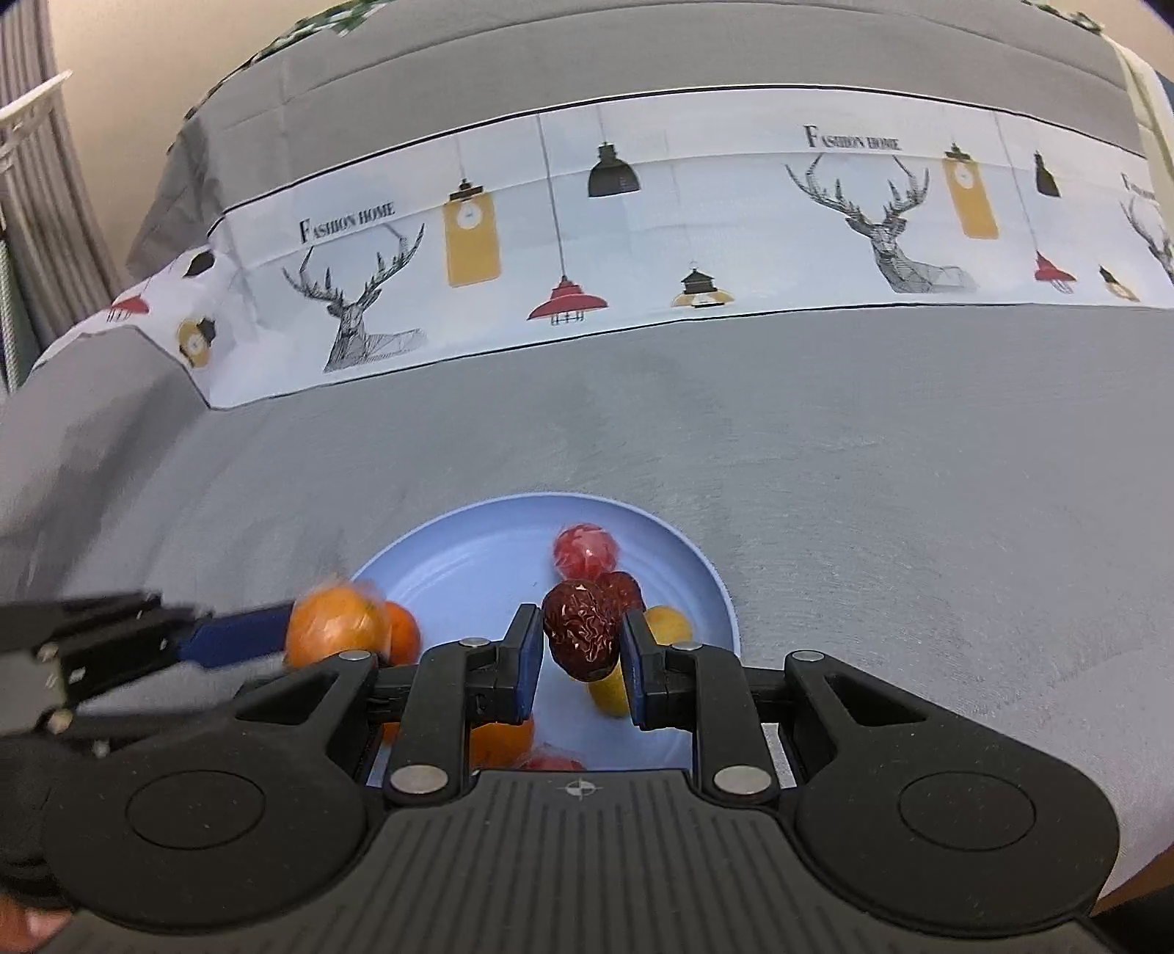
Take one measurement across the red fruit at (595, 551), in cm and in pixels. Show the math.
Actual span: about 3.1 cm
Opposite edges: (553, 551), (618, 551)
Span in pixels = 618 - 553 = 65 px
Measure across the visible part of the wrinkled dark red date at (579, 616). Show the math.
Actual span: about 2.7 cm
Opposite edges: (577, 580), (583, 681)
Span in pixels = sqrt((583 - 577)^2 + (681 - 580)^2) = 101 px
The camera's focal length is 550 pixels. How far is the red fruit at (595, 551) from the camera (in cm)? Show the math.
Depth = focal length * actual span / span in pixels = 550 * 3.1 / 65 = 26.2 cm
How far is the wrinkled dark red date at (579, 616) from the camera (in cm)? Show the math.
Depth = focal length * actual span / span in pixels = 550 * 2.7 / 101 = 14.7 cm
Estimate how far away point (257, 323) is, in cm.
61.3
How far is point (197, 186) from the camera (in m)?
0.584
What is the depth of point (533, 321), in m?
0.542
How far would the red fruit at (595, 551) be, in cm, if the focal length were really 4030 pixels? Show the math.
Depth = focal length * actual span / span in pixels = 4030 * 3.1 / 65 = 192.2 cm
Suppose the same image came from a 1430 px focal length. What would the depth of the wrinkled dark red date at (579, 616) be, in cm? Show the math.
Depth = focal length * actual span / span in pixels = 1430 * 2.7 / 101 = 38.2 cm
